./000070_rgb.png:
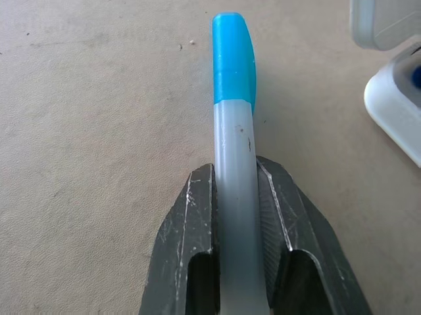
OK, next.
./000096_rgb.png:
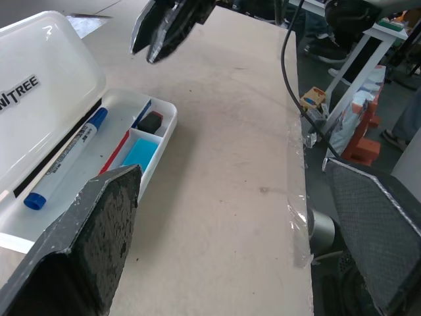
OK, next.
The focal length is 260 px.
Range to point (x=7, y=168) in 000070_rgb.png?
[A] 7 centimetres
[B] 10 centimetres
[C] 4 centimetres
B

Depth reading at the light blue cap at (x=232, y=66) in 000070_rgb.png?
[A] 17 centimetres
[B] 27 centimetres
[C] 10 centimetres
C

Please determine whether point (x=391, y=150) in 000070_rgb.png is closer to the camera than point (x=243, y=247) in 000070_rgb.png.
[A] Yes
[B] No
B

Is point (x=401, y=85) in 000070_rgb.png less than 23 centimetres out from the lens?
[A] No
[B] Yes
B

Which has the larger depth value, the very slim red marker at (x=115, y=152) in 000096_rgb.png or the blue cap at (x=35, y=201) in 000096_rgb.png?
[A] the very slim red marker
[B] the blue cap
A

